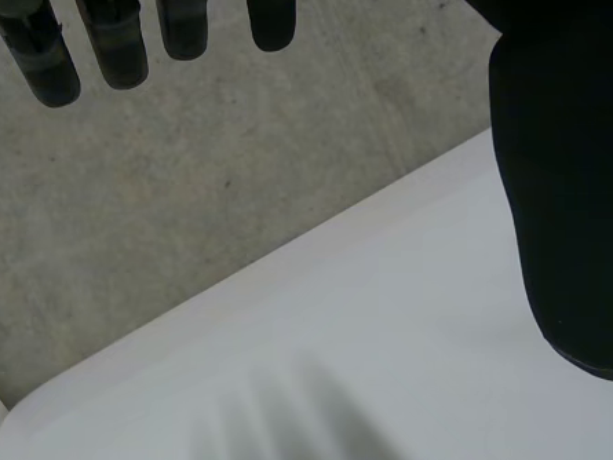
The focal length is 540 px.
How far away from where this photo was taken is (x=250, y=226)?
0.670 m

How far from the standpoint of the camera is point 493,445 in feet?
0.727

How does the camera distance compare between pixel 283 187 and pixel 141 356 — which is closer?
pixel 141 356

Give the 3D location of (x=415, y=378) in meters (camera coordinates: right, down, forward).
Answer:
(0.059, 0.081, 0.291)

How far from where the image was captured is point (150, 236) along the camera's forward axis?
2.104 feet

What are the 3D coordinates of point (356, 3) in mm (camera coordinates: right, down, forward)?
(60, -275, 669)

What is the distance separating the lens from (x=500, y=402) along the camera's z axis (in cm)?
24.3

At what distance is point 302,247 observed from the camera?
63.5cm

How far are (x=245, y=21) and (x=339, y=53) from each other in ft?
0.391

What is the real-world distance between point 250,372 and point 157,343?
20.2 cm

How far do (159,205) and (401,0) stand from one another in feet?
1.281

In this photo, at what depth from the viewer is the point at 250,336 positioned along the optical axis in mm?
456

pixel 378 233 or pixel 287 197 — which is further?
pixel 287 197

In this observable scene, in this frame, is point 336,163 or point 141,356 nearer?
point 141,356

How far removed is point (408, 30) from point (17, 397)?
0.653 meters

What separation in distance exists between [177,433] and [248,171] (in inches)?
14.49

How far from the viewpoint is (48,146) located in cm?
60.0

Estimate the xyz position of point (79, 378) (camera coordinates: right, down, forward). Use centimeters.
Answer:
(-25.1, 16.4, 58.2)

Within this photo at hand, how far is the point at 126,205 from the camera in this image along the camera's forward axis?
24.77 inches

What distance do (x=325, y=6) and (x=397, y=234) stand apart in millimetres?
317

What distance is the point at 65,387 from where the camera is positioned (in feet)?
1.879
